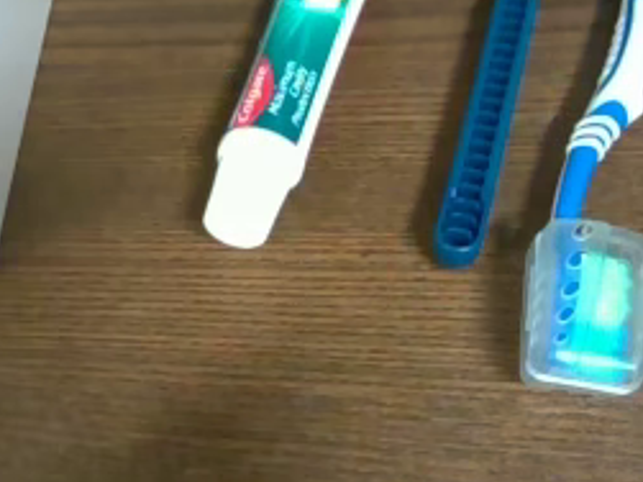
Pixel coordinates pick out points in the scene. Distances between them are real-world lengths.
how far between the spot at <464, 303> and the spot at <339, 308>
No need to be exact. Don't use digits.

one inch

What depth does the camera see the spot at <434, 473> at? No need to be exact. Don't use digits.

seven inches

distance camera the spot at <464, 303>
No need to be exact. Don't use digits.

eight inches

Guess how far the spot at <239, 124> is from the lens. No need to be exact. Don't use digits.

eight inches

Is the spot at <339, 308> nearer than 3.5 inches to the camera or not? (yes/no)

no

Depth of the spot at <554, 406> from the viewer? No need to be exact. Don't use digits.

eight inches

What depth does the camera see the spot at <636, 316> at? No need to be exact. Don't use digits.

seven inches

